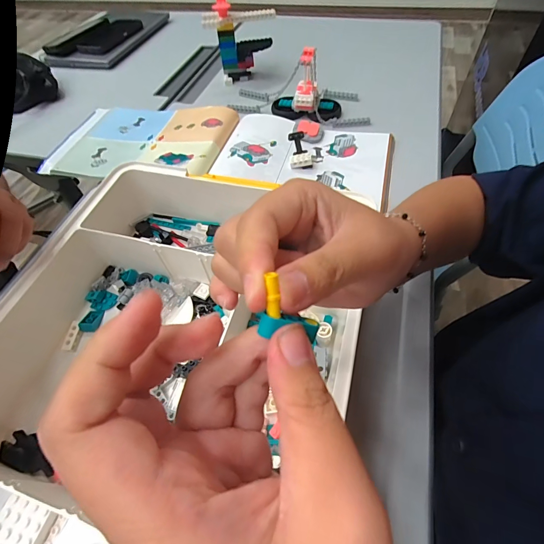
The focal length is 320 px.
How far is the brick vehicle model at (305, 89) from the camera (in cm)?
53.0
